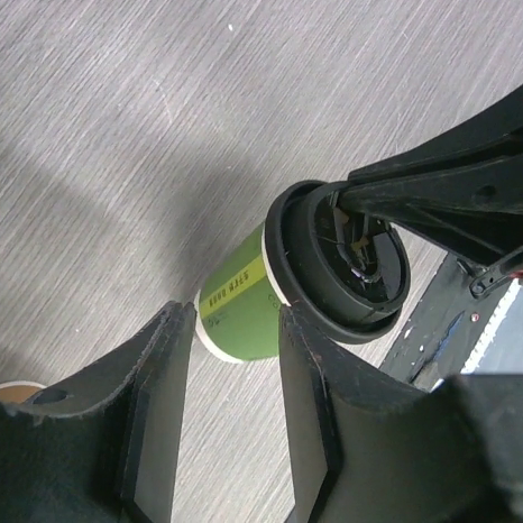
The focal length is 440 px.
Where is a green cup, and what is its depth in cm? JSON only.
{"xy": [280, 265], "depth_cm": 20.2}
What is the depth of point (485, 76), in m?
0.415
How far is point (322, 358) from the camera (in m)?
0.094
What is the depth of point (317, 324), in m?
0.204
